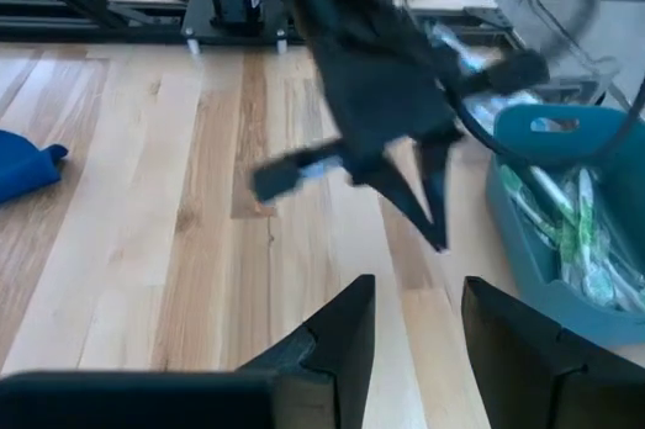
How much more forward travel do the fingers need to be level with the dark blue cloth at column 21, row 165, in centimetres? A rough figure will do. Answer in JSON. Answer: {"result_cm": 22}
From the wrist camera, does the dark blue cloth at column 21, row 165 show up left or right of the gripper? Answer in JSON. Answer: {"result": "left"}
